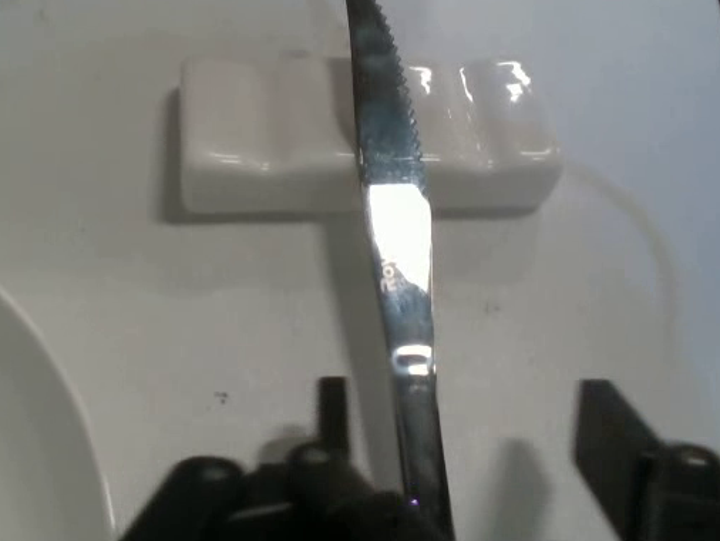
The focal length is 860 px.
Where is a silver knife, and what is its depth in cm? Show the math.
Pixel: (393, 170)
Endpoints: (373, 253), (430, 245)
Size in the image = √((430 - 373)² + (253 - 245)²) = 58 px
True size ≈ 1.5 cm
Distance from the camera = focal length · true size / size in the image = 860 · 1.5 / 58 = 22.2 cm
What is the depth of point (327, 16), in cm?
27.1
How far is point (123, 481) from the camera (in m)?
0.205
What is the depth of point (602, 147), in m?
0.265
